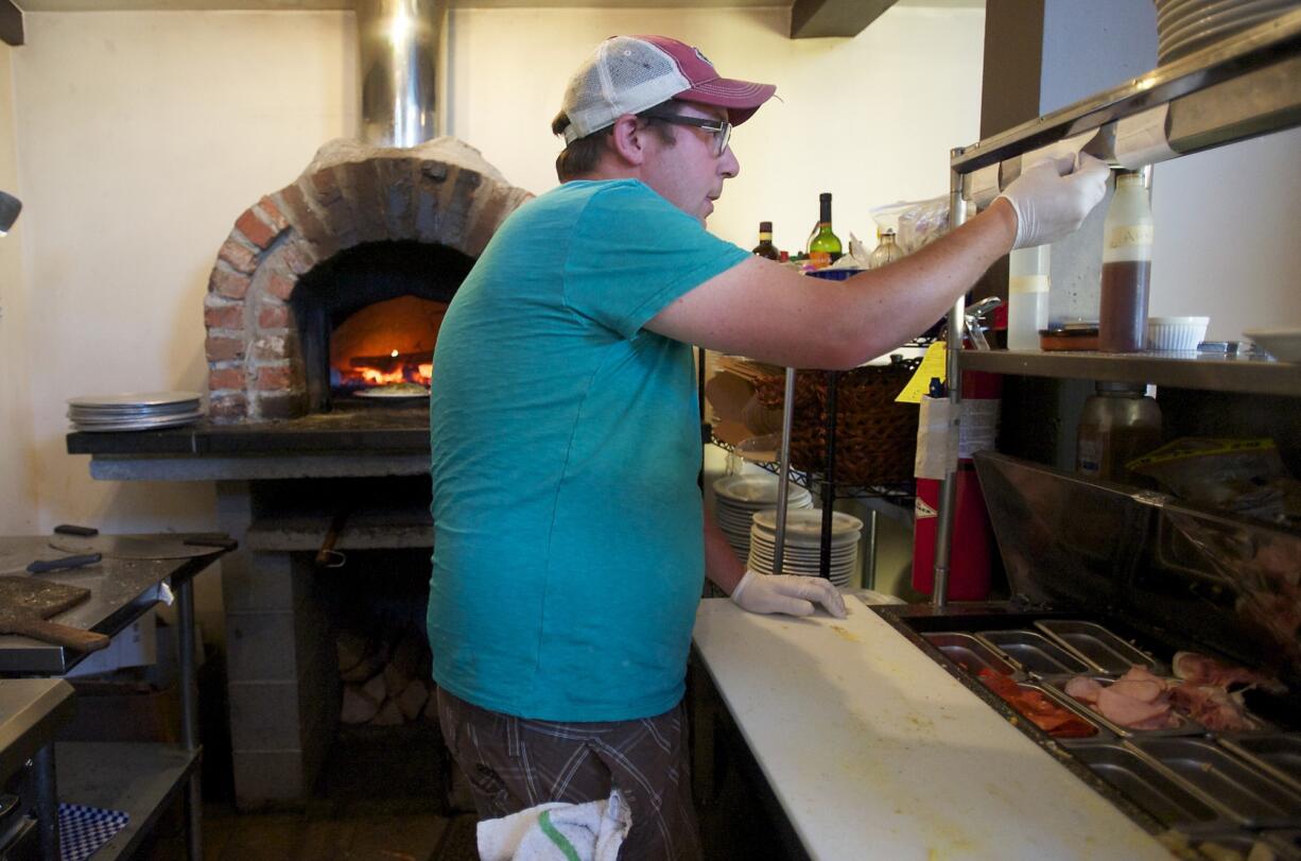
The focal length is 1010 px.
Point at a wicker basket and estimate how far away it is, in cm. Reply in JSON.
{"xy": [855, 424], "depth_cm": 166.0}
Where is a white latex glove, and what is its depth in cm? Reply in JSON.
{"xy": [786, 595], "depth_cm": 145.7}
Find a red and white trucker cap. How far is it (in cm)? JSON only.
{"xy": [649, 84], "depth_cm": 118.9}
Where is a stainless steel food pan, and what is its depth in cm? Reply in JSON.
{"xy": [1146, 786], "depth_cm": 102.5}
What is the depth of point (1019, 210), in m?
1.142
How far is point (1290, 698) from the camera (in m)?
1.092
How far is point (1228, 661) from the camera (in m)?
1.167
